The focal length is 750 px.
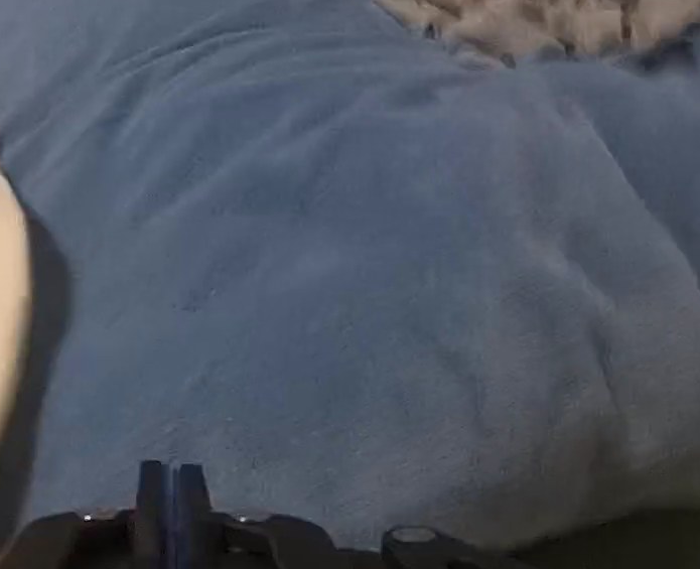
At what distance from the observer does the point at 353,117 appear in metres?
0.244

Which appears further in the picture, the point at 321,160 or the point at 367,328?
the point at 321,160

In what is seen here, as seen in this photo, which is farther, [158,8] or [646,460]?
[158,8]

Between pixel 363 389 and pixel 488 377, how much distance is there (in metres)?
0.030

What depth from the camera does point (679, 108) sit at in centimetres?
23.8

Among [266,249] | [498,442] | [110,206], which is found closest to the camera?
[498,442]

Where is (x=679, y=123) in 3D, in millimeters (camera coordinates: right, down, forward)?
(114, -53, 233)

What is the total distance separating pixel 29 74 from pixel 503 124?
0.277 m

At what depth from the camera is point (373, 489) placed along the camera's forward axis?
167 millimetres

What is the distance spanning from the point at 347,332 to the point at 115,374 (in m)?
0.071

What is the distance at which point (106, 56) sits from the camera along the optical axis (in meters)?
0.364

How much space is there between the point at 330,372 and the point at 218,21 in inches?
10.01

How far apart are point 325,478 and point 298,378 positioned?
1.07 inches

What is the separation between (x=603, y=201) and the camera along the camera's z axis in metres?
0.201

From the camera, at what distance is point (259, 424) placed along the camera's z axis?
0.180m

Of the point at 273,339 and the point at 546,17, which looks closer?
the point at 273,339

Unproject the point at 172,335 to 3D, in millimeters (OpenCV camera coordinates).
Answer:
(-50, 15, 208)

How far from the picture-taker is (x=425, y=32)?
38.8 centimetres

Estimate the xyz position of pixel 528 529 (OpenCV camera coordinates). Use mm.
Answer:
(46, 59, 174)

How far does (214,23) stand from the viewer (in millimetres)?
369

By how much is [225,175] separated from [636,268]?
135mm

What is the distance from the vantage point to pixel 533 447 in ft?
0.554

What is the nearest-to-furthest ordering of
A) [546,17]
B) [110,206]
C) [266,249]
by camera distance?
[266,249] < [110,206] < [546,17]
